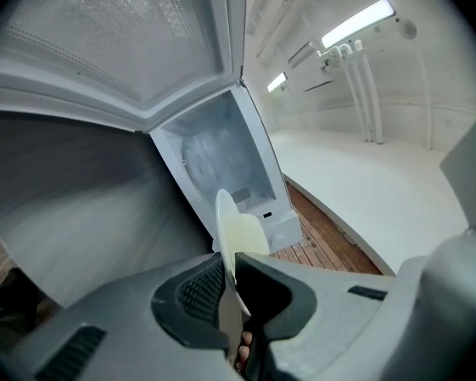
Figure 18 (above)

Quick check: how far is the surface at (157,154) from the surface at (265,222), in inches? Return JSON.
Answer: {"estimate_in": 12.9}
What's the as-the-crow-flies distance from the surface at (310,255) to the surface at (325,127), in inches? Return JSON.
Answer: {"estimate_in": 115.0}
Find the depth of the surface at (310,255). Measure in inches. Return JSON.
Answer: {"estimate_in": 29.9}
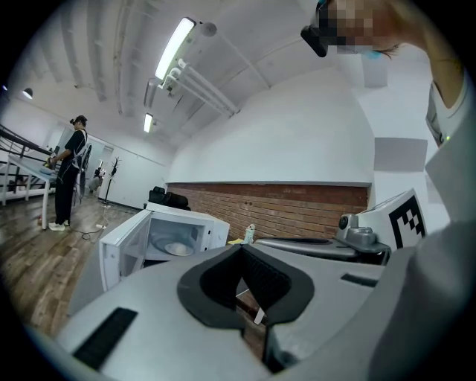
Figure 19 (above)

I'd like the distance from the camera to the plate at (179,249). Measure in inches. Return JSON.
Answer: {"estimate_in": 20.2}
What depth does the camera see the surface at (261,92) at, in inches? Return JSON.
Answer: {"estimate_in": 61.8}
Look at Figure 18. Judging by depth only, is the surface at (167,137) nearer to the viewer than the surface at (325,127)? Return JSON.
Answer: {"estimate": true}
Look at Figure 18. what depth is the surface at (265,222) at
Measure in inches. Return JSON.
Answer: {"estimate_in": 13.0}
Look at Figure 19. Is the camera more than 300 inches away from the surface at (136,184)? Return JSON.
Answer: {"estimate": false}
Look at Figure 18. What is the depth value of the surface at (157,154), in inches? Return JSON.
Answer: {"estimate_in": 10.9}
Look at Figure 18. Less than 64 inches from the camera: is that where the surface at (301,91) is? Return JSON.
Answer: {"estimate": false}
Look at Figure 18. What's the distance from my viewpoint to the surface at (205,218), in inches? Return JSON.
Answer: {"estimate_in": 13.0}
